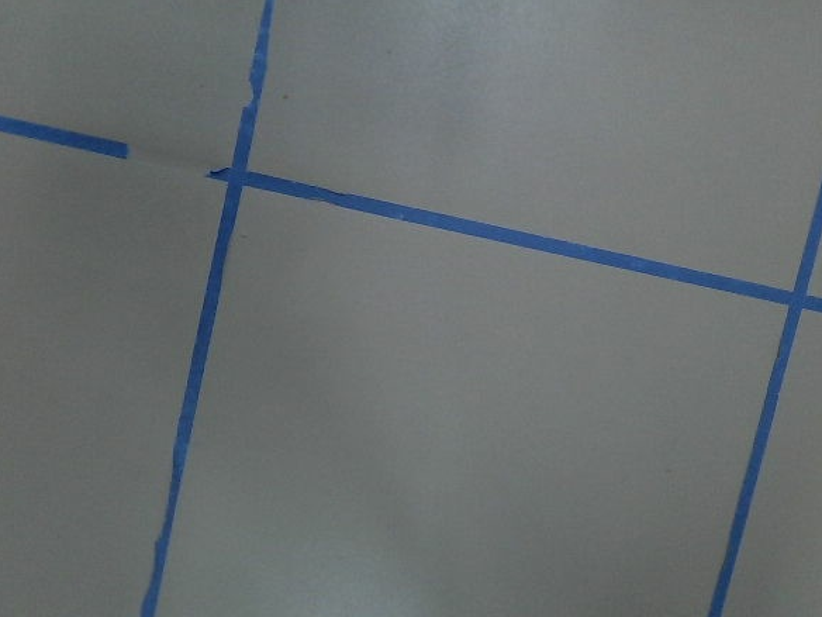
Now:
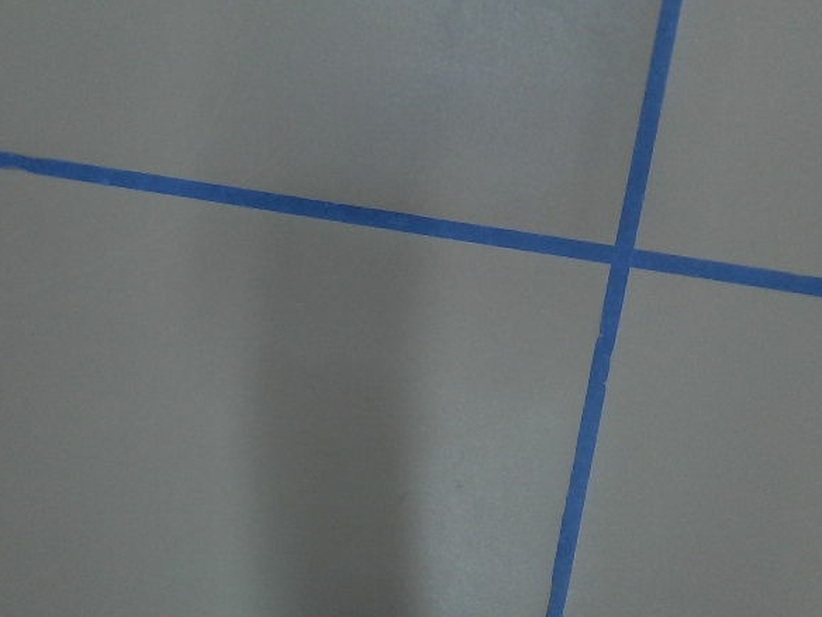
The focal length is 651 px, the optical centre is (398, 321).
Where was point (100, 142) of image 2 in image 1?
[399, 184]
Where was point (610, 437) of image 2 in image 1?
[777, 433]
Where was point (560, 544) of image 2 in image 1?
[736, 513]
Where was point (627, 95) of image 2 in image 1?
[809, 180]
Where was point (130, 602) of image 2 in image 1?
[395, 565]
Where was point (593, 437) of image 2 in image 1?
[765, 433]
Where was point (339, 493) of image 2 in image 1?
[574, 475]
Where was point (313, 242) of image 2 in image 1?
[569, 277]
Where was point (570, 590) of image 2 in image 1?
[740, 547]
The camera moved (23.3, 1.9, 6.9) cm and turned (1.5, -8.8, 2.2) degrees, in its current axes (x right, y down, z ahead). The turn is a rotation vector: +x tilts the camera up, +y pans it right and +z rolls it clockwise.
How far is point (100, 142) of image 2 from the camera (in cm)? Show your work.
In image 1: (399, 184)
Lens distortion: small
Without the rotation = (399, 184) rotated by (-1.5, 8.8, -2.2) degrees = (495, 198)
Shift in x = 495 - 100 = 395 px
Pixels from centre = 495 - 398 = 97 px
Depth = (focal length × move right - pixels from centre × move ahead) / shift = (651 × 23.3 - 97 × 6.9) / 395 = (15168.3 - 669.3) / 395 = 14499 / 395 = 36.7 cm
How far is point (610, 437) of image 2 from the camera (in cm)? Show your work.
In image 1: (777, 433)
Lens distortion: small
Without the rotation = (777, 433) rotated by (-1.5, 8.8, -2.2) degrees = (933, 446)
Shift in x = 933 - 610 = 323 px
Pixels from centre = 933 - 398 = 535 px
Depth = (focal length × move right - pixels from centre × move ahead) / shift = (651 × 23.3 - 535 × 6.9) / 323 = (15168.3 - 3691.5) / 323 = 11476.8 / 323 = 35.5 cm
